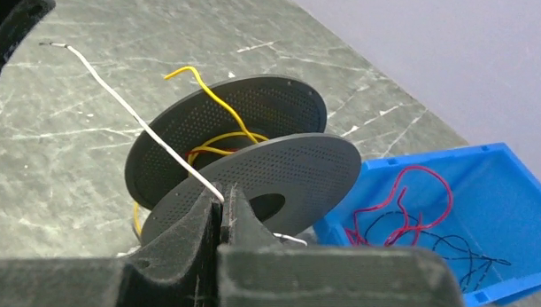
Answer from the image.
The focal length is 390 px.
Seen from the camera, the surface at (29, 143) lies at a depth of 16.9 inches.
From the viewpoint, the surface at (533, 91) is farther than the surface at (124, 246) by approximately 7.2 inches.
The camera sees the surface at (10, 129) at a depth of 17.0 inches.
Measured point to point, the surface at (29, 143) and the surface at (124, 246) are 6.9 inches apart.
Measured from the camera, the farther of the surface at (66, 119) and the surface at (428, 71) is the surface at (428, 71).
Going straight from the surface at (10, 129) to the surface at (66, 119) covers 2.5 inches.
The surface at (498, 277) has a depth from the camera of 18.6 inches.
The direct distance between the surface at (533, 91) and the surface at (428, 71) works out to 6.0 inches.
